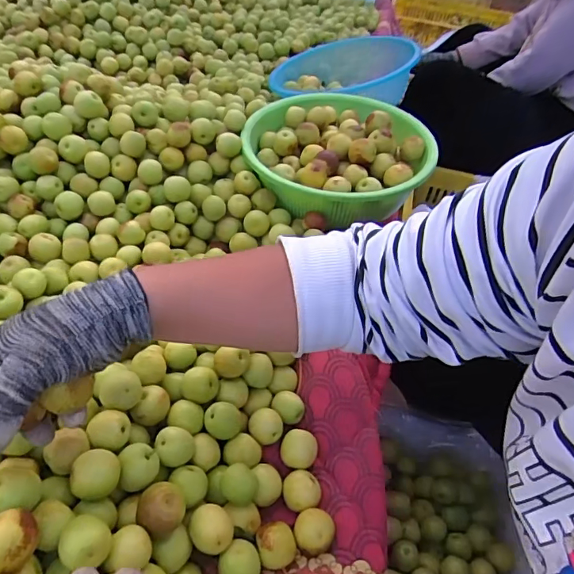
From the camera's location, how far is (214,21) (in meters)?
1.112

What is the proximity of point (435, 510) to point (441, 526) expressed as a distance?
0.81 inches

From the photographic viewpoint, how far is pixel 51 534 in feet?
1.026

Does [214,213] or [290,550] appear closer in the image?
[290,550]

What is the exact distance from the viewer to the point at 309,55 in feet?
3.192

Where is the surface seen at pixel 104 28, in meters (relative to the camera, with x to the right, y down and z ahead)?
(-0.394, -0.556, 0.995)

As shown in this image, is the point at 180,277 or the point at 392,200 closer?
the point at 180,277

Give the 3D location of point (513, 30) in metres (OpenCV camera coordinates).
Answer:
(0.606, -0.688, 1.266)

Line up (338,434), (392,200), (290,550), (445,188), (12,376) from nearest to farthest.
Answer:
(12,376), (290,550), (338,434), (392,200), (445,188)

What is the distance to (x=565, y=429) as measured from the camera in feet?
0.804

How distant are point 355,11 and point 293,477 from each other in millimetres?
1269

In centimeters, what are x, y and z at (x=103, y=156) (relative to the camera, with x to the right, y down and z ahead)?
(-24.4, -17.4, 61.8)

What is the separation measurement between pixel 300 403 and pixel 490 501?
36.5 cm

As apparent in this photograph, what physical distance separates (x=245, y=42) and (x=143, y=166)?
61.3cm

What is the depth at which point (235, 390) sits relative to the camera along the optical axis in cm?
45.0

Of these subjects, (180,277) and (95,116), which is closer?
(180,277)

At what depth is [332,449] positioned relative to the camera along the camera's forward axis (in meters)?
0.442

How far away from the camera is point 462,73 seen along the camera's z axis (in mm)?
1012

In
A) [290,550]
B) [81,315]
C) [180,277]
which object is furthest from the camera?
[290,550]

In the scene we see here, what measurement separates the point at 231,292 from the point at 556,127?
1.014 metres

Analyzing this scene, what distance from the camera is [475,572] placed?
57.0cm

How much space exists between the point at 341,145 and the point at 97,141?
0.338 m

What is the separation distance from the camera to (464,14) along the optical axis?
195.9cm
